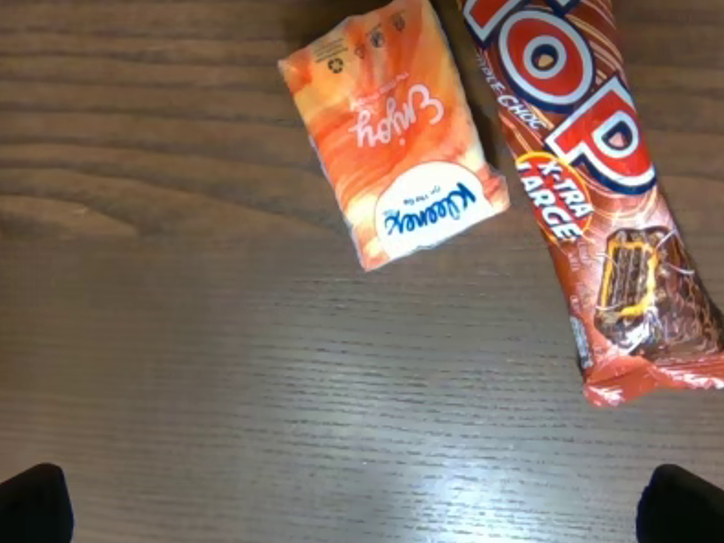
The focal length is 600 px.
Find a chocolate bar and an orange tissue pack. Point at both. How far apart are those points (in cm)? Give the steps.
Chocolate bar: pixel (596, 197), depth ≈ 18.8 cm
Orange tissue pack: pixel (394, 138), depth ≈ 18.3 cm
Gap in the image plane ≈ 6.7 cm
Depth gap = 18.8 − 18.3 = 0.5 cm
Total distance = √(gap in the image plane² + depth gap²) = √(6.7² + 0.5²) = 6.7 cm
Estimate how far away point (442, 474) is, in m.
0.23
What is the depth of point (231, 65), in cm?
21.5
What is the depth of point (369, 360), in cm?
23.0
